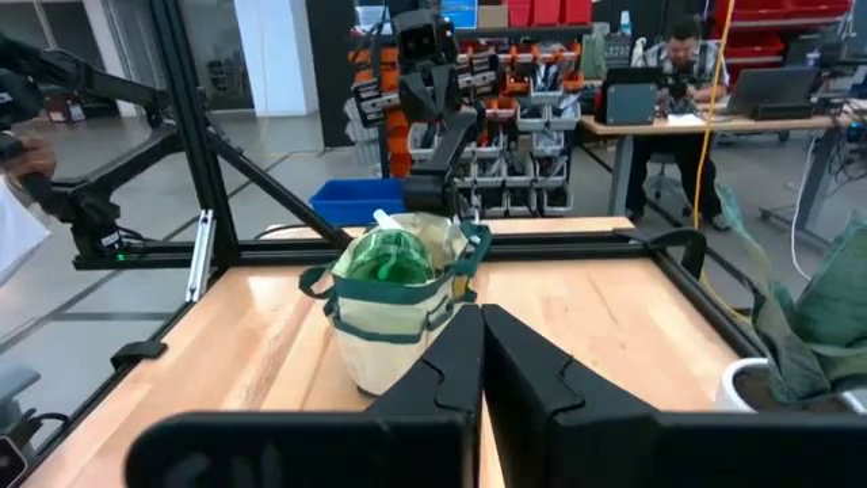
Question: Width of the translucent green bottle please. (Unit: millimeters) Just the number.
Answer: 76

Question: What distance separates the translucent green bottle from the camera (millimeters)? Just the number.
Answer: 426

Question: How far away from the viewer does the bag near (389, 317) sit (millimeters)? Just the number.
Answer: 405

